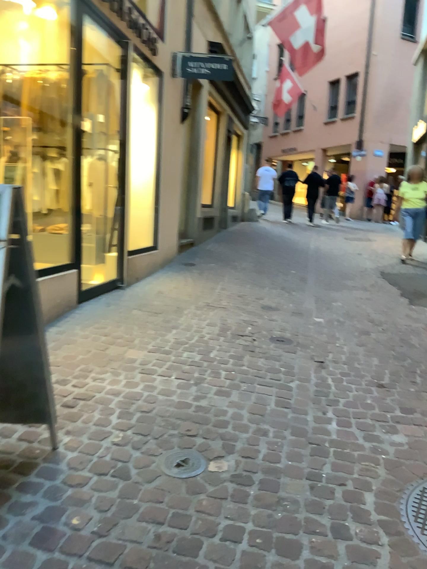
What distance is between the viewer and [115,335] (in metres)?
3.49

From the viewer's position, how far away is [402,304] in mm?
4879

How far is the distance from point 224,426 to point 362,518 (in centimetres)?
80

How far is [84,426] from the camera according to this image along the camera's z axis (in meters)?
2.29

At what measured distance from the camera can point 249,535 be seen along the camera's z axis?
169 centimetres

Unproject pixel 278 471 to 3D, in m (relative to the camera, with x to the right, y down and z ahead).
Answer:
(0.28, 0.83, 2.05)

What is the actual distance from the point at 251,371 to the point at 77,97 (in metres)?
2.60

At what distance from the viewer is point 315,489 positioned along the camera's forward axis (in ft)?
6.36

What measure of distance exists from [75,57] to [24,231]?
2646 mm

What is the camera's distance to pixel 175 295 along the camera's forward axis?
4707 mm

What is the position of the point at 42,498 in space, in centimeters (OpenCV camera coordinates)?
(-65, 83, 180)

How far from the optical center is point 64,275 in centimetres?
381

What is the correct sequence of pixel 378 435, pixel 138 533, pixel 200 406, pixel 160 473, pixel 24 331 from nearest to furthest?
1. pixel 138 533
2. pixel 24 331
3. pixel 160 473
4. pixel 378 435
5. pixel 200 406

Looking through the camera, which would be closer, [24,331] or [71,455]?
[24,331]

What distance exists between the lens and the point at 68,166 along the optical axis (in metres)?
3.91

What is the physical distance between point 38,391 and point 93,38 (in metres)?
3.49

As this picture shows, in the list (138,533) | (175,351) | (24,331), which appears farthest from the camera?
(175,351)

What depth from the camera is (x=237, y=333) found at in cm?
375

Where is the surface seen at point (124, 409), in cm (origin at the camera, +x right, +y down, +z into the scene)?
(-46, 68, 248)

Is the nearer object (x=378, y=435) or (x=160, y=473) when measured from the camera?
(x=160, y=473)

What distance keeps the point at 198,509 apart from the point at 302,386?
127 centimetres

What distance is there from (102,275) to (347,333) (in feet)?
7.76

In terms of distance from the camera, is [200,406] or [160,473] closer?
[160,473]
